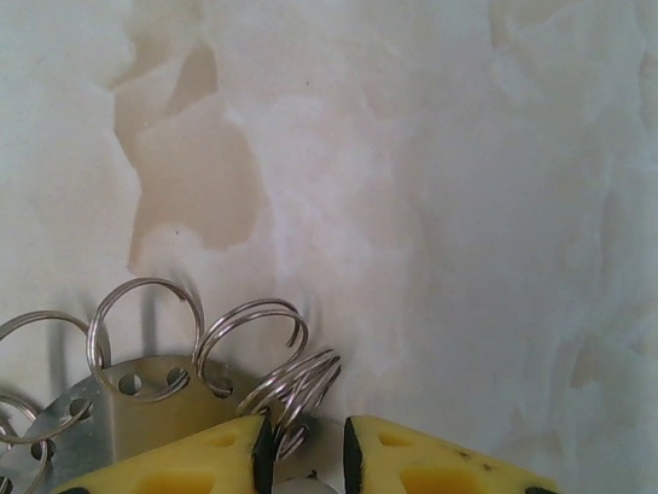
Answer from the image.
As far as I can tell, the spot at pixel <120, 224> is 0.09 m from the camera.
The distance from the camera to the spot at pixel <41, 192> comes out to 0.09 m.
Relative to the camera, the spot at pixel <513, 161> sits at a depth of 0.12 m.
